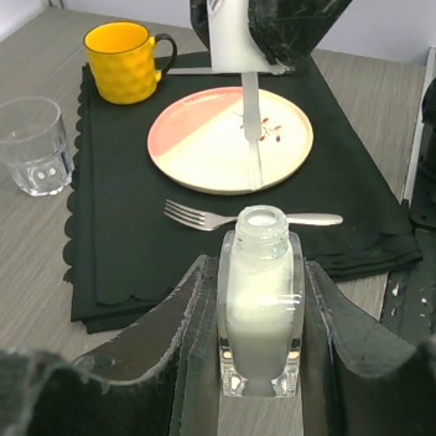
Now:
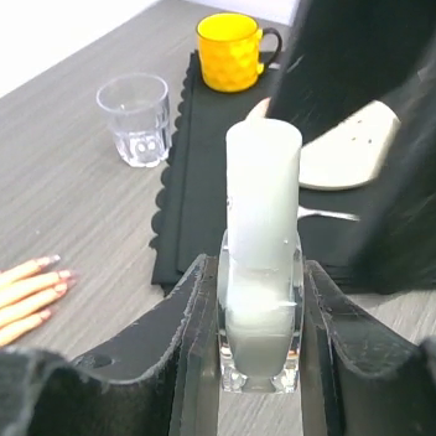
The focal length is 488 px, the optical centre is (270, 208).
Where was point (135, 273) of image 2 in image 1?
[52, 312]
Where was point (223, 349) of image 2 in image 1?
moved
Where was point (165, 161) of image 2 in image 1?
[69, 186]
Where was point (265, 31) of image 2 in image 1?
[158, 37]
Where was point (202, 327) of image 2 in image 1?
on the gripper
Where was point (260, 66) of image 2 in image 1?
[158, 73]
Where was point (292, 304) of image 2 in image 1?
moved
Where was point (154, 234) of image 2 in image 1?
[67, 267]
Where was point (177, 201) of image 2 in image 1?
[88, 227]
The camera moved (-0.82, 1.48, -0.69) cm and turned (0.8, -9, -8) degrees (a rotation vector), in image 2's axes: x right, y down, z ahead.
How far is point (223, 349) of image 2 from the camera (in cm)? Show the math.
Same point in image 1: it moved, so can't triangulate
Depth ≈ 11.6 cm
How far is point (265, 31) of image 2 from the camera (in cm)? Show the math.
Same point in image 1: (158, 37)
Lens distortion: small
Without the rotation = (158, 37) rotated by (-0.8, 9, 8) degrees = (260, 40)
Disparity in y = 40 − 31 = 9 px, too small to triangulate
Depth ≈ 71.3 cm
